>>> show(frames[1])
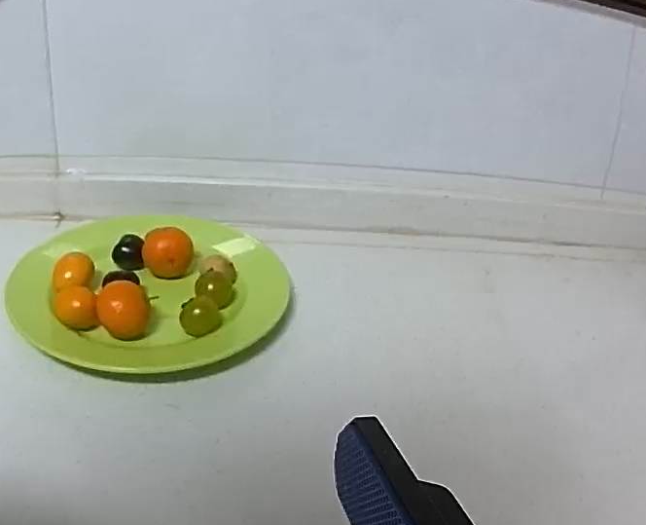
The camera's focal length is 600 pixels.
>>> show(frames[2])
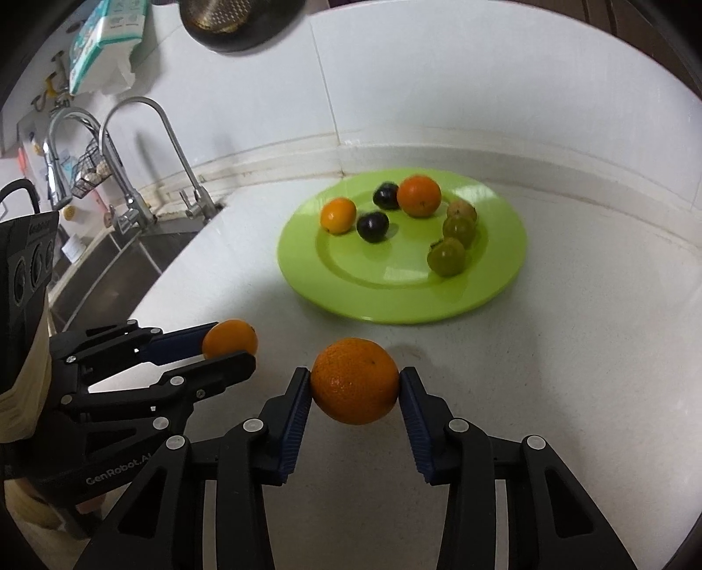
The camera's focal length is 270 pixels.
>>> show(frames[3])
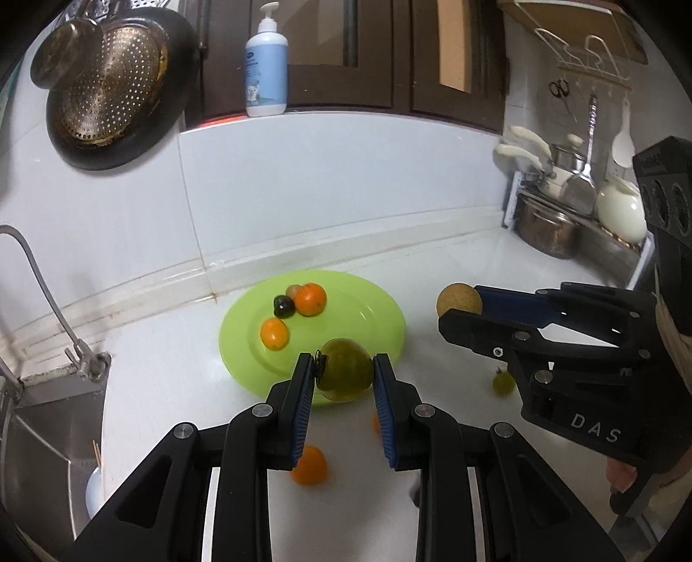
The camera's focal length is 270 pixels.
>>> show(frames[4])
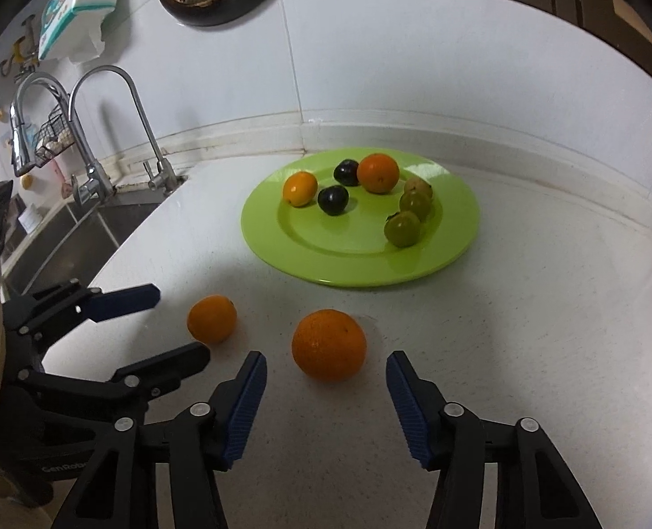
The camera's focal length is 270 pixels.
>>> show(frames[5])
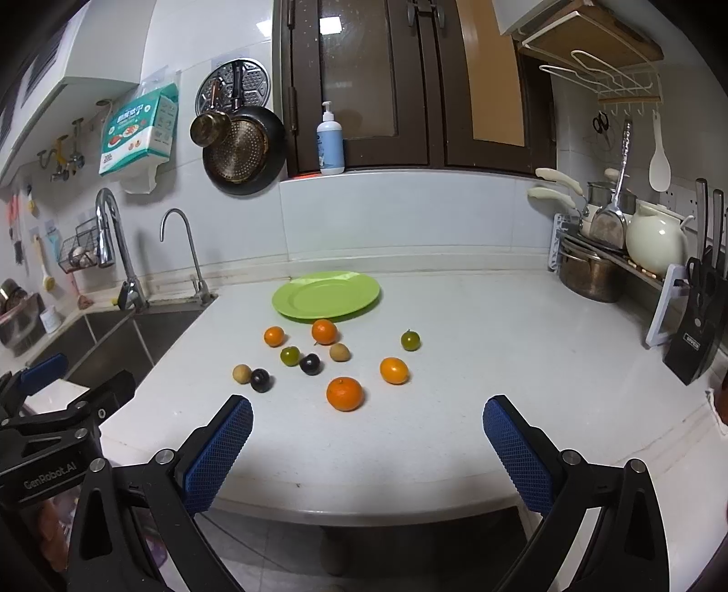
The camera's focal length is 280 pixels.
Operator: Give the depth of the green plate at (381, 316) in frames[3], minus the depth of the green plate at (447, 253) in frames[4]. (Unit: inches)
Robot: 5.5 inches
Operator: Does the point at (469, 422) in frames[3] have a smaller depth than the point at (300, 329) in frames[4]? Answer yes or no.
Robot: no
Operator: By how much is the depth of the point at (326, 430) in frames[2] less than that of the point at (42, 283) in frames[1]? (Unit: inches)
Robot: 11.4 inches
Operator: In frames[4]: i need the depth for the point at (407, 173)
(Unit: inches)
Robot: 11.0 inches
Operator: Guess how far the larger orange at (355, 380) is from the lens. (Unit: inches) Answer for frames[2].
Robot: 4.1 inches
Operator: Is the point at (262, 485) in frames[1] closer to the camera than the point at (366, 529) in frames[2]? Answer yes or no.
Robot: no
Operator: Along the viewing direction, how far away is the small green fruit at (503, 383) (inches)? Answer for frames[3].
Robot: 9.0 inches
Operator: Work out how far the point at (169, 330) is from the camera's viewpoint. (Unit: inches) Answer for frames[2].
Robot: 8.6 inches
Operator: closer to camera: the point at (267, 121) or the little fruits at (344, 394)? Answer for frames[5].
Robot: the little fruits at (344, 394)
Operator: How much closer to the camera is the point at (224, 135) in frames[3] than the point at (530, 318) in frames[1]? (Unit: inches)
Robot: 8.8 inches
